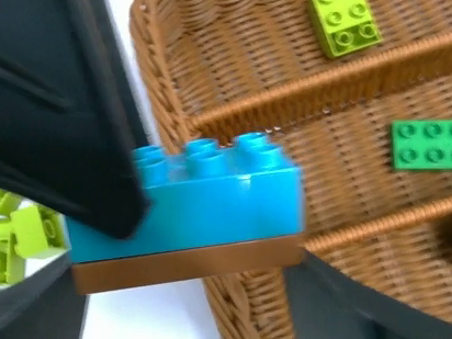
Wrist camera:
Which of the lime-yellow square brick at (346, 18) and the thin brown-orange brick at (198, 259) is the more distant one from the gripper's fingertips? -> The lime-yellow square brick
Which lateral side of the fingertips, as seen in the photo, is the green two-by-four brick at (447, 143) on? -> Right
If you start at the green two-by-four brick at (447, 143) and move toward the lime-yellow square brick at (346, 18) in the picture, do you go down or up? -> Up
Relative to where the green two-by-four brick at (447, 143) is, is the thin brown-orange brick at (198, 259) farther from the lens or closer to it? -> Closer
